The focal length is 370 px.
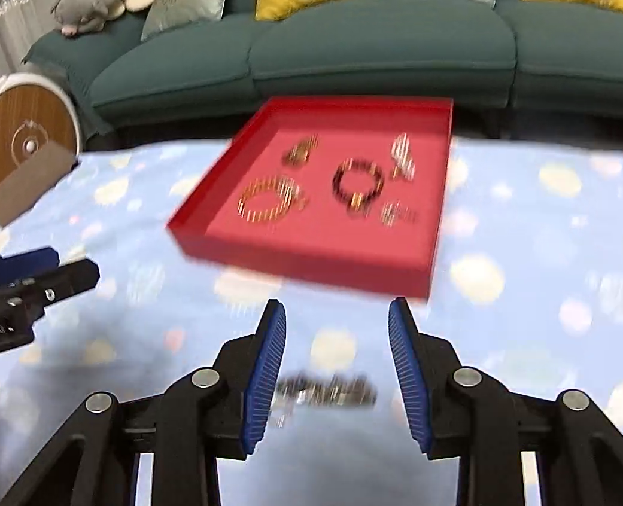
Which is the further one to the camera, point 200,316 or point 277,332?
point 200,316

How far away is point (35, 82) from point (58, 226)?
3.044 ft

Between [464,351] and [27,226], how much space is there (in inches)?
25.07

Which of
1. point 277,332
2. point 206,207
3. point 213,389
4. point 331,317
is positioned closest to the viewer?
point 213,389

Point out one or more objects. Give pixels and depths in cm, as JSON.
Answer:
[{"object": "red tray", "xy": [312, 263], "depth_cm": 28.3}, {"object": "round wooden disc", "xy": [24, 134], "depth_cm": 93.5}]

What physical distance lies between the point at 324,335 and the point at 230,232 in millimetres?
159

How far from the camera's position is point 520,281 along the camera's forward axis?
0.881 ft

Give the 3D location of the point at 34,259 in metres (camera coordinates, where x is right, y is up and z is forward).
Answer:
(-0.192, -0.011, 0.203)

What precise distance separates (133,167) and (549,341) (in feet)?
1.869

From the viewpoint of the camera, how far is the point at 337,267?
0.275 m

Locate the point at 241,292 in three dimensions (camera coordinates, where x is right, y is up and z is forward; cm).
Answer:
(-6.2, -3.6, 32.2)

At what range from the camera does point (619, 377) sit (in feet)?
0.624

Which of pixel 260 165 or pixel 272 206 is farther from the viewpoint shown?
pixel 260 165

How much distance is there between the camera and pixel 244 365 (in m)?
0.088

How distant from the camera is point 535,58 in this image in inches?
26.32

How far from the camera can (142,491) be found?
0.689ft

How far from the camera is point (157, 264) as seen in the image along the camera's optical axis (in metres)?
0.369

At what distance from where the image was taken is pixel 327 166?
1.373 ft
